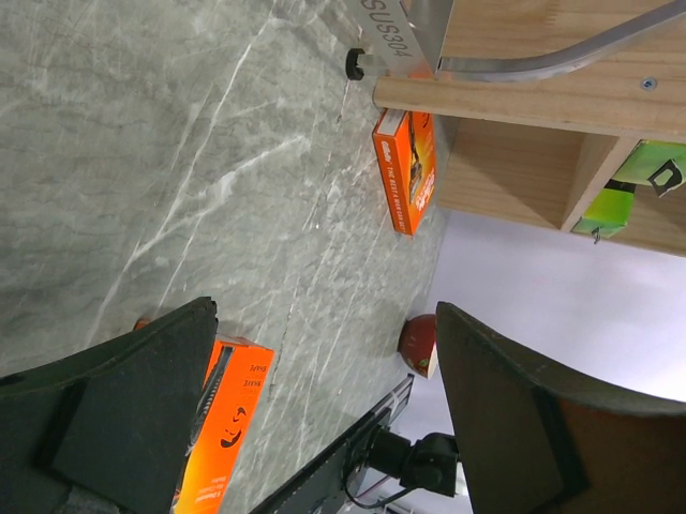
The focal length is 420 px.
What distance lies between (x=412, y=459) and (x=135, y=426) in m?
0.62

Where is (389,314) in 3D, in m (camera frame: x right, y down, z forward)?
(0.071, 0.081, 0.625)

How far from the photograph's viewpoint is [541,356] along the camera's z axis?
0.10m

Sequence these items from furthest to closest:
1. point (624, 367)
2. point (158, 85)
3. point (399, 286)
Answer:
point (624, 367), point (399, 286), point (158, 85)

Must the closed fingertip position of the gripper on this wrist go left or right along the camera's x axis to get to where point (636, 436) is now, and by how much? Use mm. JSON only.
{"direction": "right", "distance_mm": 40}

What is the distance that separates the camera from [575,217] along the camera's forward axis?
0.56m

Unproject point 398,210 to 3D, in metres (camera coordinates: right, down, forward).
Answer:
(0.067, -0.058, 0.494)

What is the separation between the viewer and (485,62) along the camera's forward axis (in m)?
0.28

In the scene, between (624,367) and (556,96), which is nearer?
(556,96)

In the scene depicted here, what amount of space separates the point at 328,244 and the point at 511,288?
620 mm

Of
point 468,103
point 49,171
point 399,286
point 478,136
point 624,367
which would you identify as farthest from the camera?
point 624,367

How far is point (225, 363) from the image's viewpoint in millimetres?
231

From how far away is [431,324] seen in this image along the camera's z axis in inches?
28.07

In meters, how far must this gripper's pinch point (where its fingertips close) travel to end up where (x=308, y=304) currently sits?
0.22

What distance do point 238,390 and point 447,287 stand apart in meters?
0.73

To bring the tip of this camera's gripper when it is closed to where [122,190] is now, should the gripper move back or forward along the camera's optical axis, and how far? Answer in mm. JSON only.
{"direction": "forward", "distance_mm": 24}

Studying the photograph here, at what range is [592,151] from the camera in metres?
0.48

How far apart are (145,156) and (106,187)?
0.073ft

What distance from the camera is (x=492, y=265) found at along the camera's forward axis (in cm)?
88.3

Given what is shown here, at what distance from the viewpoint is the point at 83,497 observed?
0.08 metres

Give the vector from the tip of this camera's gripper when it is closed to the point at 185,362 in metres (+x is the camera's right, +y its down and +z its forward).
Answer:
(-0.039, 0.012, -0.029)

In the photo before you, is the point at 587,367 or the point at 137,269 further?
the point at 587,367

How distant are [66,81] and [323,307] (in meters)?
0.28

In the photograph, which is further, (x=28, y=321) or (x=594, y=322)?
(x=594, y=322)

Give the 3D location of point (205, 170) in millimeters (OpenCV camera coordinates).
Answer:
(-70, -46, 214)

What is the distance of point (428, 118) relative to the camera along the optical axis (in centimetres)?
46.9

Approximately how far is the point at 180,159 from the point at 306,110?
0.376 ft
